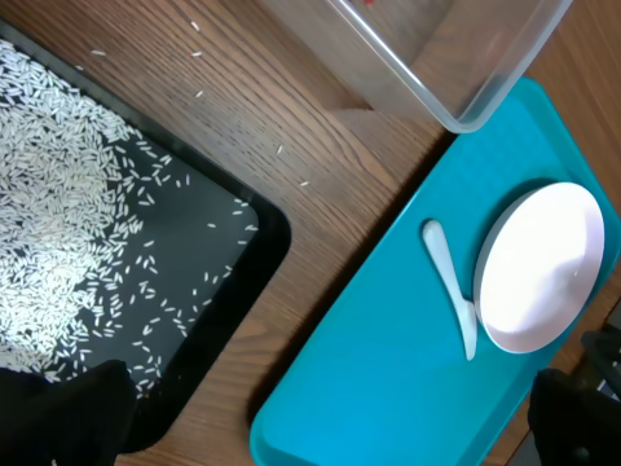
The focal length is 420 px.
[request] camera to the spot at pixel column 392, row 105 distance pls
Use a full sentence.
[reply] The spot at pixel column 392, row 105 appears at a camera distance of 11.6 in.
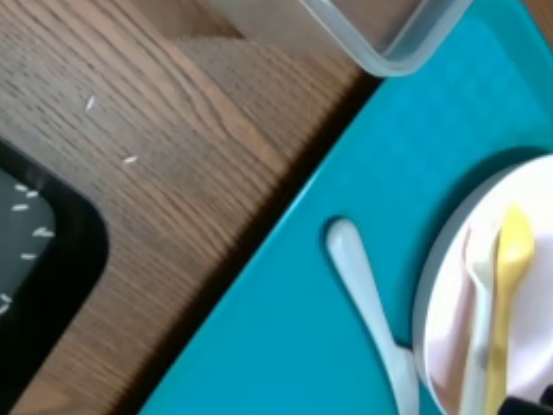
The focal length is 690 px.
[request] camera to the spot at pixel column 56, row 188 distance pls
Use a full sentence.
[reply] The spot at pixel column 56, row 188 appears at a camera distance of 11.1 in.
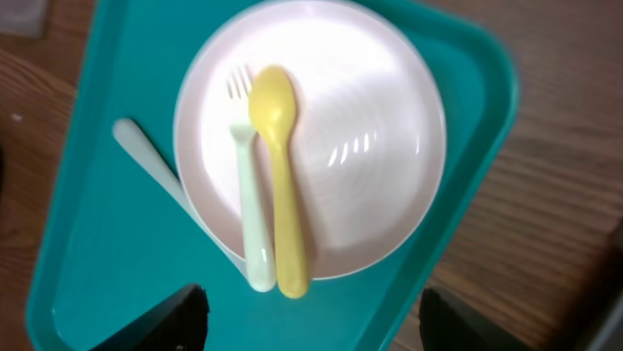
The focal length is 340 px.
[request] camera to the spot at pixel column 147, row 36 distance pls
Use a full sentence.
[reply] The spot at pixel column 147, row 36 appears at a camera distance of 10.6 in.
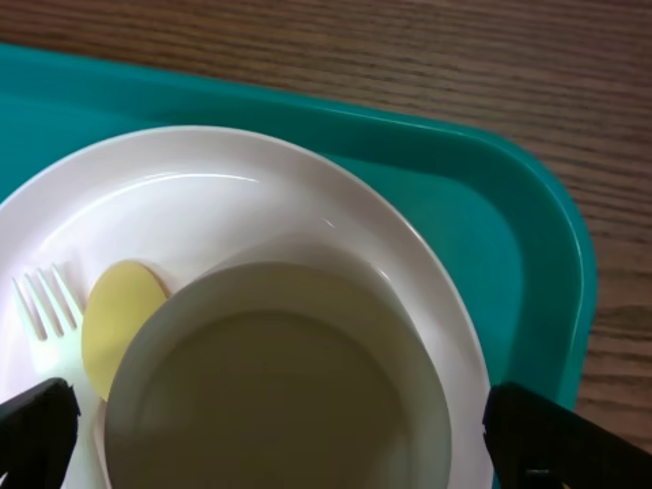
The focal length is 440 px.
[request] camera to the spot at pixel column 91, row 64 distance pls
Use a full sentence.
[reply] The spot at pixel column 91, row 64 appears at a camera distance of 5.8 in.
